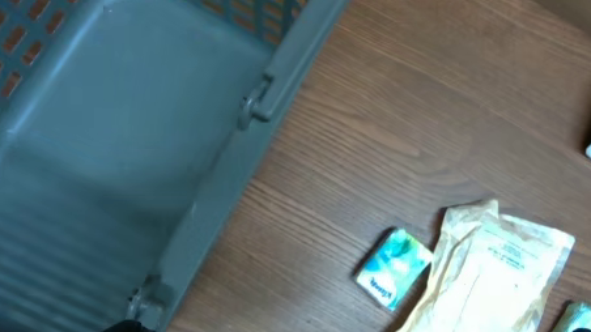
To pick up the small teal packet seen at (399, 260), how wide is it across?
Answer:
0.051 metres
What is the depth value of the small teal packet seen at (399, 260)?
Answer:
0.440 metres
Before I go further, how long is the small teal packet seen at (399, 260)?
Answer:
0.073 metres
